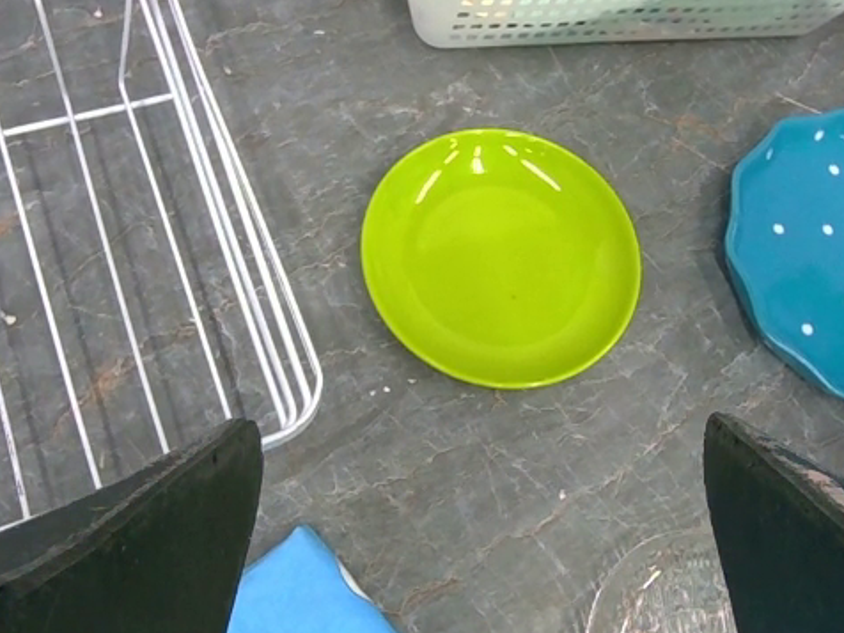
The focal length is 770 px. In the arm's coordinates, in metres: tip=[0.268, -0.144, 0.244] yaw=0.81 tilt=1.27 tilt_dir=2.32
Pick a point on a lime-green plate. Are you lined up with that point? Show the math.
Lime-green plate: pixel (500, 243)
Going straight down, the gripper lands at: (399, 559)
Offset right in the picture ≈ 0.049 m
Offset up in the picture ≈ 0.166 m
Picture right, in the arm's axes = (cos(yaw), sin(yaw)) = (cos(0.81), sin(0.81)) = (0.689, 0.724)
Picture up, in the arm's axes = (-sin(yaw), cos(yaw)) = (-0.724, 0.689)
Move = offset right · picture right + offset up · picture up = 0.049 · (0.689, 0.724) + 0.166 · (-0.724, 0.689) = (-0.086, 0.150) m
Target = tip + move = (0.268, -0.144) + (-0.086, 0.150) = (0.182, 0.006) m
Distance to move = √((-0.086)² + 0.150²) = 0.173 m
Lined up (within 0.02 m)? 0.173 ≥ 0.02, so no
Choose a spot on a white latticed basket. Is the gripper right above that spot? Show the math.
White latticed basket: pixel (490, 0)
Going straight down, the gripper lands at: (399, 559)
Offset right in the picture ≈ 0.033 m
Offset up in the picture ≈ 0.276 m
Picture right, in the arm's axes = (cos(yaw), sin(yaw)) = (cos(0.81), sin(0.81)) = (0.689, 0.724)
Picture up, in the arm's axes = (-sin(yaw), cos(yaw)) = (-0.724, 0.689)
Move = offset right · picture right + offset up · picture up = 0.033 · (0.689, 0.724) + 0.276 · (-0.724, 0.689) = (-0.177, 0.214) m
Target = tip + move = (0.268, -0.144) + (-0.177, 0.214) = (0.091, 0.070) m
Distance to move = √((-0.177)² + 0.214²) = 0.278 m
Lined up (within 0.02 m)? 0.278 ≥ 0.02, so no
